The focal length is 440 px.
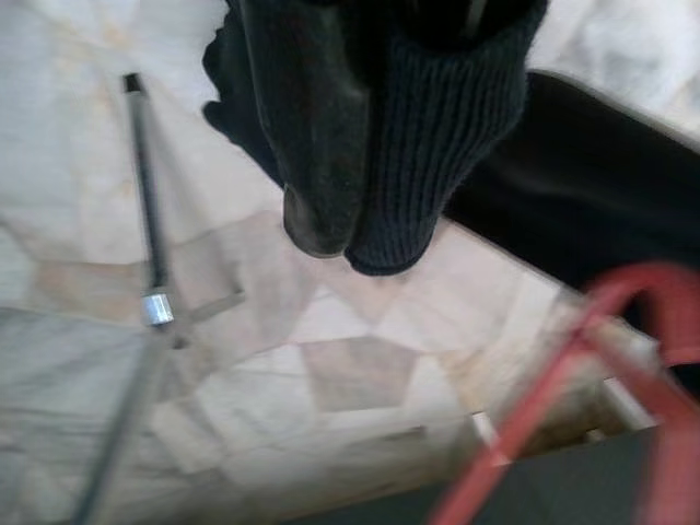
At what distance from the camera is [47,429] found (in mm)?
932

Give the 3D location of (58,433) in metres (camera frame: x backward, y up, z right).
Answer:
(-0.943, -0.356, -0.635)

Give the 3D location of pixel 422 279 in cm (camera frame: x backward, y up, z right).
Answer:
(-92.2, -2.0, 15.1)

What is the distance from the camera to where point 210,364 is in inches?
36.44

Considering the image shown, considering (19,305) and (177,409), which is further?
(177,409)

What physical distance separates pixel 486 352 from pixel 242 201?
69.5 centimetres

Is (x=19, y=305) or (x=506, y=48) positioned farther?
(x=19, y=305)

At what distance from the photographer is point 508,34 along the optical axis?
67 mm

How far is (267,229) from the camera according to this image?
0.796 meters

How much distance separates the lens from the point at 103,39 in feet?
1.928

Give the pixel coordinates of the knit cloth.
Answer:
(439, 119)

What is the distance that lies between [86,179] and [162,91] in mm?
214

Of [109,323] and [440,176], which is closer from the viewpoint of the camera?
[440,176]

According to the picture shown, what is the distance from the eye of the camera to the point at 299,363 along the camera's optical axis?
97.4cm

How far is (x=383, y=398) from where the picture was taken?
3.568 ft

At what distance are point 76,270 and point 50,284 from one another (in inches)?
2.24

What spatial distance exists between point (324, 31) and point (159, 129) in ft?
2.219

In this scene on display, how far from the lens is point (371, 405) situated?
1.091m
